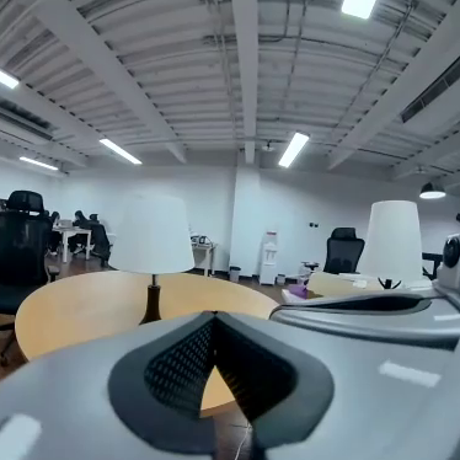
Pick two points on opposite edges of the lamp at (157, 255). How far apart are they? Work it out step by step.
Physical span ~ 18.9 cm
Edge pixels: (110, 263), (191, 251)
Span in pixels = sqrt((191 - 110)**2 + (263 - 251)**2) = 82 px
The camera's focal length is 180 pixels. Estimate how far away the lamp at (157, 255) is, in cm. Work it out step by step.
Depth = focal length * physical span / span in pixels = 180 * 18.9 / 82 = 41.5 cm
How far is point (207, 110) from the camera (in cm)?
284.1
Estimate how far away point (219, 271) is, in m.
4.286
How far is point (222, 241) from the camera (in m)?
4.319
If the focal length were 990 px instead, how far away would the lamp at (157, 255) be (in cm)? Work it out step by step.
Depth = focal length * physical span / span in pixels = 990 * 18.9 / 82 = 228.2 cm
